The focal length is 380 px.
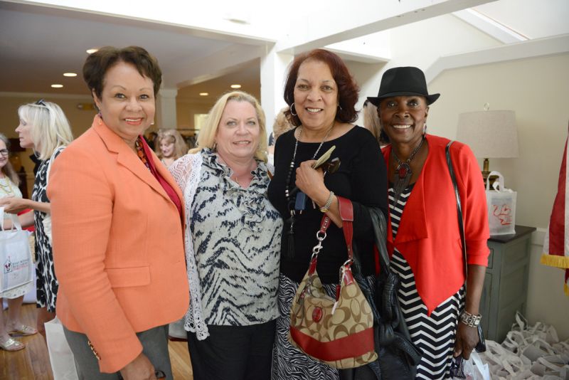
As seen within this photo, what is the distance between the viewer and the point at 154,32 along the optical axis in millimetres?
4418

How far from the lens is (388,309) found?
1315mm

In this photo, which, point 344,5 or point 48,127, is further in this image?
point 344,5

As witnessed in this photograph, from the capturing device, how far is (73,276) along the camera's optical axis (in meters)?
1.00

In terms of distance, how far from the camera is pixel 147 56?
1.18 m

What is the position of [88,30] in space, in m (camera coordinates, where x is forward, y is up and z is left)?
(4.31, 1.81, 2.22)

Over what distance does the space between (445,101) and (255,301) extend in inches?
120

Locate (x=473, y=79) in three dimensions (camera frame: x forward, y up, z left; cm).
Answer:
(347, 101, -173)

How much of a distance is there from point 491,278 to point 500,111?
1.24 m

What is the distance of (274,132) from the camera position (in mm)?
2916

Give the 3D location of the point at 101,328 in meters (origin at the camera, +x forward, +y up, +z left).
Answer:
(1.04, -0.38, 0.50)

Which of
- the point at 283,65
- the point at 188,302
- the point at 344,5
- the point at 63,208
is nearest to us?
the point at 63,208

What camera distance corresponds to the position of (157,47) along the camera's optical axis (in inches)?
202

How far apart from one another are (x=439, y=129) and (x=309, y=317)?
3107 millimetres

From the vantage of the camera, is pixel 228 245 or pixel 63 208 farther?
pixel 228 245

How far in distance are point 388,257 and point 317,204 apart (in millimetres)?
320

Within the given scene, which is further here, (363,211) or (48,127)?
(48,127)

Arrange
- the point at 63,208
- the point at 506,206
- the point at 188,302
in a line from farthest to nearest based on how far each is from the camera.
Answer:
1. the point at 506,206
2. the point at 188,302
3. the point at 63,208

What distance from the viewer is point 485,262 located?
4.72ft

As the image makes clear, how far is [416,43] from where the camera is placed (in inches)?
173

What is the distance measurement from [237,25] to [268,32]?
0.41 meters

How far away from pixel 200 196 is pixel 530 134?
2.88 meters

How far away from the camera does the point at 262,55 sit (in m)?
4.55
